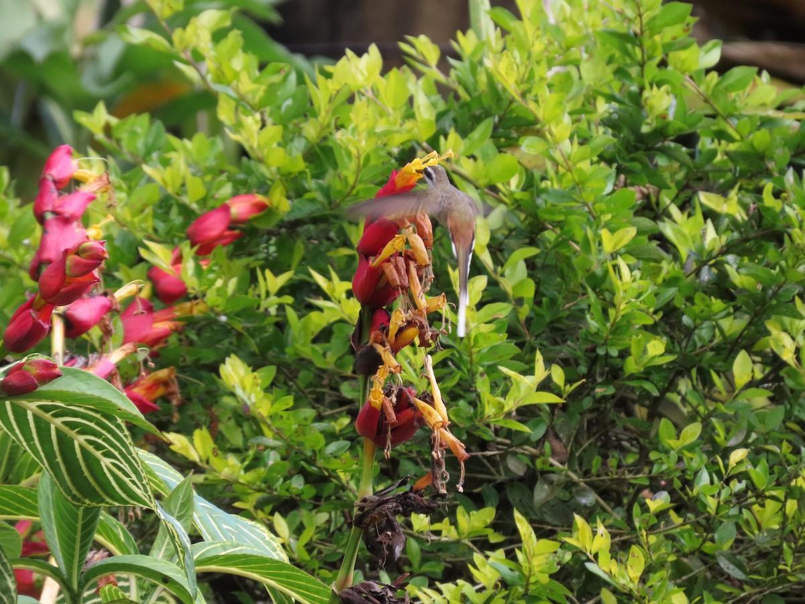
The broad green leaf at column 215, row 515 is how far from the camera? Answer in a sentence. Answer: The broad green leaf at column 215, row 515 sits about 1213mm away.
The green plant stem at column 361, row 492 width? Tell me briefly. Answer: roughly 10mm
